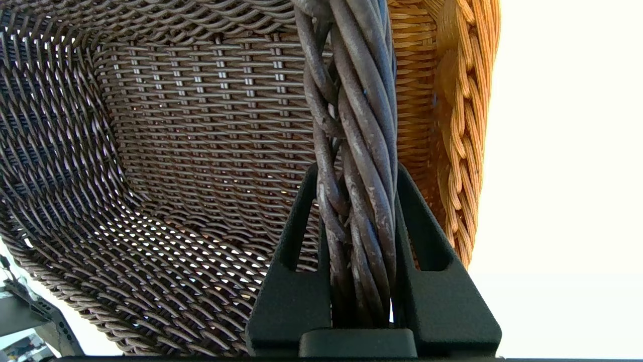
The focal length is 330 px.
Is point (601, 101) less than 40 cm out from the lens? Answer yes or no. Answer: yes
Depth of point (546, 211) from the viewer? Answer: about 22.7 cm
What's the camera's distance to point (617, 85)? Answer: about 18.4 cm
Please tell me the depth of point (561, 253) as seen from the camera. Answer: about 23.2 cm
Between point (520, 308) and point (586, 71), what's closest to the camera? Answer: point (586, 71)
Estimate the distance between the camera and point (427, 47). Answer: about 17.6 cm
